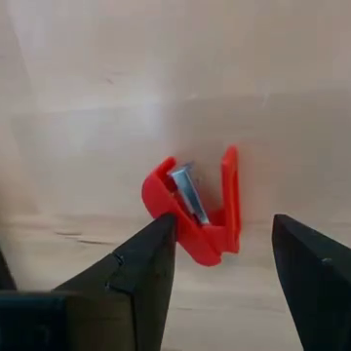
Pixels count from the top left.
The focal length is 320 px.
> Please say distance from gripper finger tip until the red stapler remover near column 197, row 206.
1.3 centimetres.
